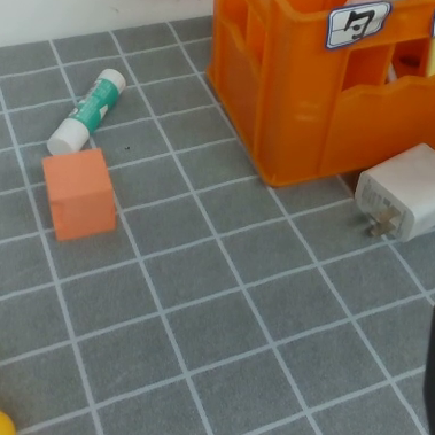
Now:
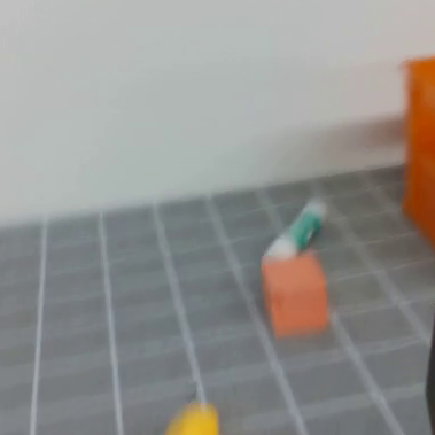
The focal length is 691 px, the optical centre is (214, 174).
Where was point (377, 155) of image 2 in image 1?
[186, 2]
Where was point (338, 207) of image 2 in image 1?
[140, 68]
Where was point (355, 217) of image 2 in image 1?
[157, 83]
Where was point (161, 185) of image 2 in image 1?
out of view
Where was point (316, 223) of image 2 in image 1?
[112, 95]
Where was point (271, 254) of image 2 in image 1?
[57, 137]
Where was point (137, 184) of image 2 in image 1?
out of view
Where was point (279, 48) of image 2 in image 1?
out of view
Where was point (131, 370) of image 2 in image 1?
out of view
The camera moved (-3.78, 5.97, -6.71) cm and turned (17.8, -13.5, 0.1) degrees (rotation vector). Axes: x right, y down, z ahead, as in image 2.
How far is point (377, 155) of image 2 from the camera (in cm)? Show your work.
In image 1: (186, 2)
Lens distortion: small
With the camera's turn undone = (186, 2) rotated by (-17.8, 13.5, -0.1) degrees = (350, 220)
Shift in y = 220 - 155 = 65 px
Pixels from centre = 220 - 174 = 46 px
Depth = (focal length × move down - pixels from centre × move ahead) / shift = (691 × 5.97 - 46 × (-6.71)) / 65 = (4125.27 - (-308.66)) / 65 = 4433.93 / 65 = 68.2 cm
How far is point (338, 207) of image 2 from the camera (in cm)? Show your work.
In image 1: (140, 68)
Lens distortion: small
With the camera's turn undone = (140, 68) rotated by (-17.8, 13.5, -0.1) degrees = (305, 285)
Shift in y = 285 - 207 = 78 px
Pixels from centre = 285 - 174 = 111 px
Depth = (focal length × move down - pixels from centre × move ahead) / shift = (691 × 5.97 - 111 × (-6.71)) / 78 = (4125.27 - (-744.81)) / 78 = 4870.08 / 78 = 62.4 cm
